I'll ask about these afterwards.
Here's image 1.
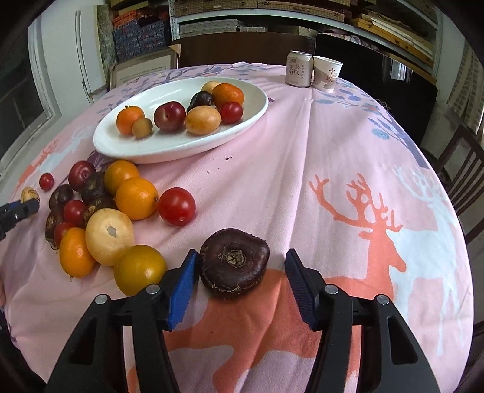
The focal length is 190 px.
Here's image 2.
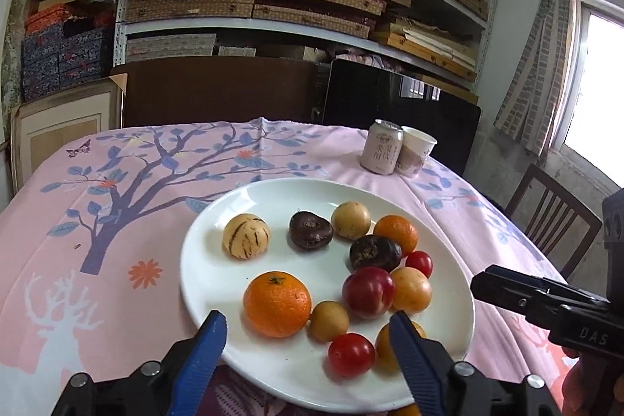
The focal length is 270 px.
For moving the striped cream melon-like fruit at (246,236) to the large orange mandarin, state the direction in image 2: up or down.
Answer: down
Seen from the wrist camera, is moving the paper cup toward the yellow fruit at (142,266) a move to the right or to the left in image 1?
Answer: left
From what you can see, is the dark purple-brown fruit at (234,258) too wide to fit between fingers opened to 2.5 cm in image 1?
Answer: yep
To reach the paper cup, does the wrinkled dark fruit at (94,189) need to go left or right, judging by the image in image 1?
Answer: right
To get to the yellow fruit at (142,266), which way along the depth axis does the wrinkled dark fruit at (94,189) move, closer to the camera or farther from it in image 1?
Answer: closer
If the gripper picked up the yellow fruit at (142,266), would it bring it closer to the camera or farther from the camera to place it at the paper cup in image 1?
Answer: farther
